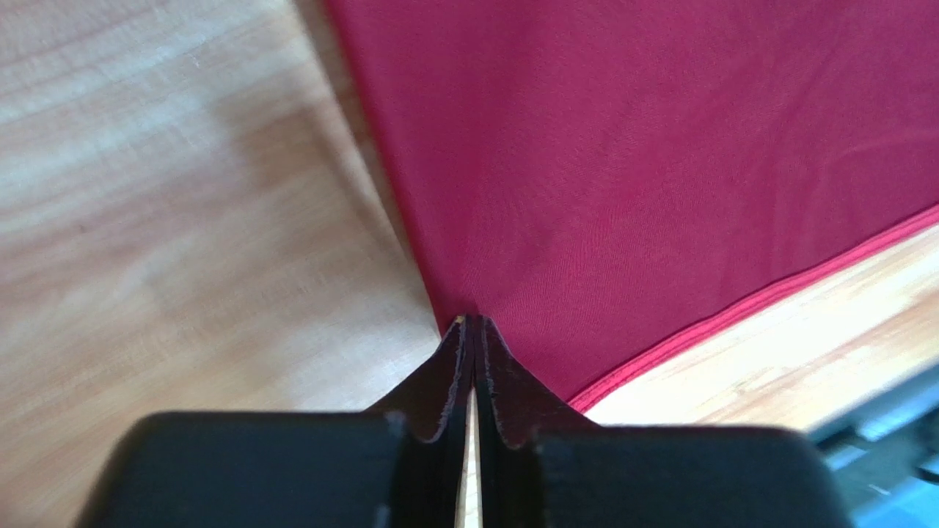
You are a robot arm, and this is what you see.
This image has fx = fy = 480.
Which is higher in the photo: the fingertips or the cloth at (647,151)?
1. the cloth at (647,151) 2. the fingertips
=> 1
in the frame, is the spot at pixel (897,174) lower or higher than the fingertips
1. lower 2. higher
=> 2
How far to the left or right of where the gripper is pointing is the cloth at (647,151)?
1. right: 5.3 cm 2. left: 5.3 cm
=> 1
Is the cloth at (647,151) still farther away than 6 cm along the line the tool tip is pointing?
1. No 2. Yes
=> 1
